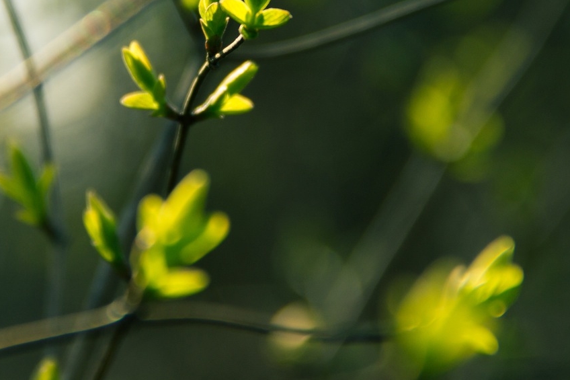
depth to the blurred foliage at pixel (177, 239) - 19.0cm.
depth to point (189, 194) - 18.9cm.
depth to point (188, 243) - 19.2cm.
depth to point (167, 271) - 19.2cm.
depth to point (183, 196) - 19.0cm.
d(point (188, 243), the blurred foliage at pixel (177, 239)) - 0.4cm.
